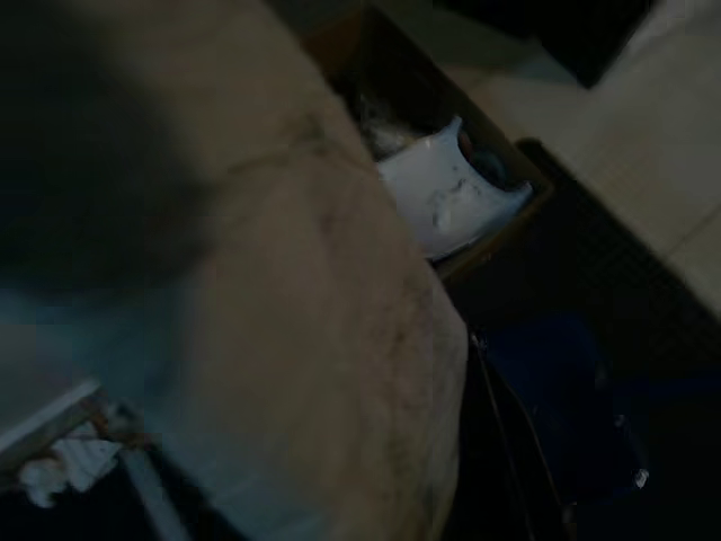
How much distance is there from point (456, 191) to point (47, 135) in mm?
727

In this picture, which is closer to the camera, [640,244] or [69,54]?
[69,54]

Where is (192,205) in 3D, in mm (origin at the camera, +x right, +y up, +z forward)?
(-21, 8, 55)

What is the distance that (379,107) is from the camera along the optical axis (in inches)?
36.46

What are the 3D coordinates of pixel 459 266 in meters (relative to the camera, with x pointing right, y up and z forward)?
(0.133, 0.004, 0.659)

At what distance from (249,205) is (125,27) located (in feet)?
0.090

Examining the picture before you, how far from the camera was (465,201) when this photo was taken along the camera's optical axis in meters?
0.736

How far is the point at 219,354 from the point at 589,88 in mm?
1147

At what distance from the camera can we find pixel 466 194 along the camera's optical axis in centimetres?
74.2

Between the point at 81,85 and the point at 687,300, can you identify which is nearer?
the point at 81,85

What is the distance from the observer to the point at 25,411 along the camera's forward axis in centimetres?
60.4

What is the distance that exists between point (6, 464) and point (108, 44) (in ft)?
2.645

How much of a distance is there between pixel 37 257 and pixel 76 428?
0.777 metres

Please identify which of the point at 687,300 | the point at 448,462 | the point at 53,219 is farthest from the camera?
the point at 687,300

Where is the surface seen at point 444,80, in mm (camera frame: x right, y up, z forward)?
(131, 319, 769)

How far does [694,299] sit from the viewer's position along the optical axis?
2.718ft

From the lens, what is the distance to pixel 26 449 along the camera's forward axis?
636 millimetres

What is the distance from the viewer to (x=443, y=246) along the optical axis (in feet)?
2.227

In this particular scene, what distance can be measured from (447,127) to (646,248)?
1.473 ft

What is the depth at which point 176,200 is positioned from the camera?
0.178 feet

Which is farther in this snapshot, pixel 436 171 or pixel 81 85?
pixel 436 171

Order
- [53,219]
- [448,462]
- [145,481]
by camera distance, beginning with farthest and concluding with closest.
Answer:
[145,481] → [448,462] → [53,219]

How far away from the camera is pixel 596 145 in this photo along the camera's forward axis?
94.0 cm
